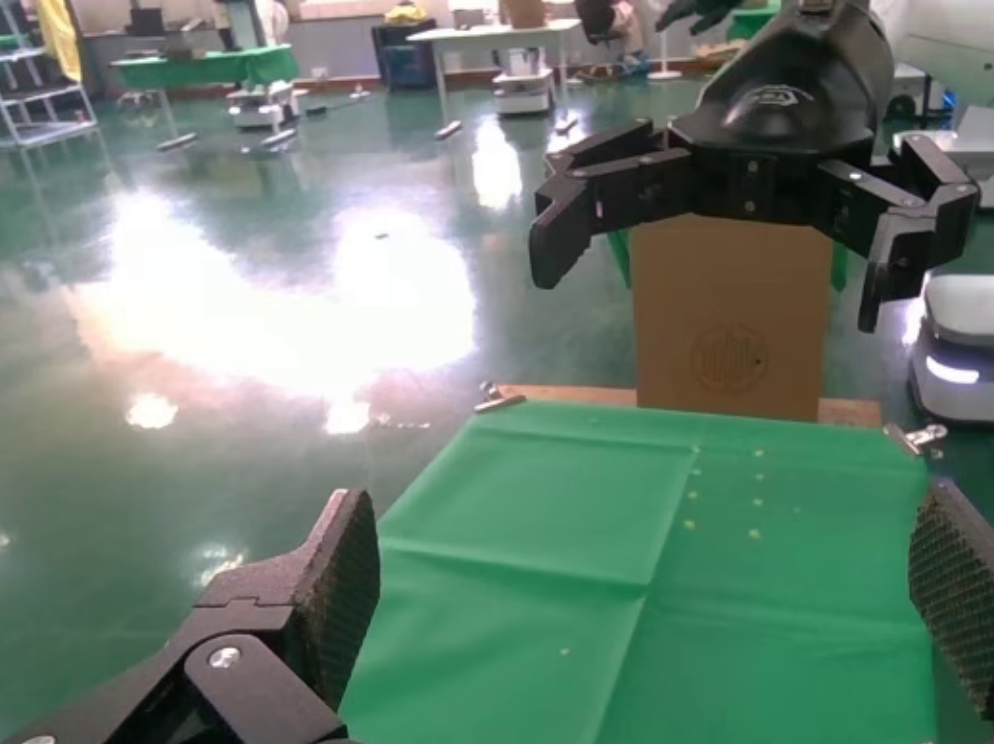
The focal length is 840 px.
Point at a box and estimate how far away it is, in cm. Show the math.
Location: (732, 277)
Edge pixels: (633, 308), (826, 325)
Span in pixels = √((826 − 633)² + (325 − 308)²) = 194 px
True span ≈ 32.6 cm
Distance = focal length × true span / span in pixels = 840 × 32.6 / 194 = 141.2 cm
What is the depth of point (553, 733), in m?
0.631
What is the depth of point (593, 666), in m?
0.686
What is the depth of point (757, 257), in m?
1.347
